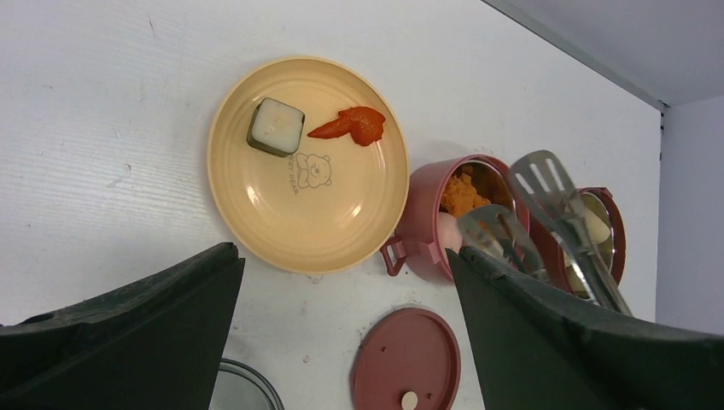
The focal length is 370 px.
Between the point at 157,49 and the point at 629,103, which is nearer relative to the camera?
the point at 157,49

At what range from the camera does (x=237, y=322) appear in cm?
32.4

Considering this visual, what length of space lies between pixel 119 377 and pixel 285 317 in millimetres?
279

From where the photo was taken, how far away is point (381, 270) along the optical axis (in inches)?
15.82

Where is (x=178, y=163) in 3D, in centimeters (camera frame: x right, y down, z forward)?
(-15.0, -3.8, 30.4)

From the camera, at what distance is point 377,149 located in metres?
0.394

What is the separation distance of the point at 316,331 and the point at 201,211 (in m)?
0.157

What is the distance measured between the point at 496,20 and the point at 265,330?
1.630ft

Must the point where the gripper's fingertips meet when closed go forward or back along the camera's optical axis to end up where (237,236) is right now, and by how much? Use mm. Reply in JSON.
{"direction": "forward", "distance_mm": 151}

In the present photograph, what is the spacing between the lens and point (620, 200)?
668 millimetres

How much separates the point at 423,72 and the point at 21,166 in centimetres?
38.7

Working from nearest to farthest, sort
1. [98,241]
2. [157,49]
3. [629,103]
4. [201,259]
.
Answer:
1. [201,259]
2. [98,241]
3. [157,49]
4. [629,103]

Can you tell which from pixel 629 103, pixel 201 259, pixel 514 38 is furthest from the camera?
pixel 629 103

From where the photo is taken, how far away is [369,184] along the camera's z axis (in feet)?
1.275

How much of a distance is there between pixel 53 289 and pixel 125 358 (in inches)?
9.85

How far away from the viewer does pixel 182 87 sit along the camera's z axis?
0.307 meters

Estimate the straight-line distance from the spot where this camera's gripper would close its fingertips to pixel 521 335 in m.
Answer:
0.076

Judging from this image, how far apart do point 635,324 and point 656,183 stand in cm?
87.1

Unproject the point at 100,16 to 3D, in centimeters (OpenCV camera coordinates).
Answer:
(-19.9, -14.8, 28.0)

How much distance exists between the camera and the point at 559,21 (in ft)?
1.850

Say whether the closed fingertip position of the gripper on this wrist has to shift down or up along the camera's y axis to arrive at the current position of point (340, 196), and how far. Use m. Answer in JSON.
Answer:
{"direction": "up", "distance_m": 0.030}

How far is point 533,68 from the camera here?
1.800 ft

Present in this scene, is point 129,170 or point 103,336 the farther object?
point 129,170

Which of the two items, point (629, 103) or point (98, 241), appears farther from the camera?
point (629, 103)

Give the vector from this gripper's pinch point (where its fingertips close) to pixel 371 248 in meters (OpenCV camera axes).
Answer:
(0.017, 0.021, 0.215)

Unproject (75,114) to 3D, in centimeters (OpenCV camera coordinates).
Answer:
(-21.0, -7.1, 27.0)

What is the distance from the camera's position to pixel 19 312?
251 mm
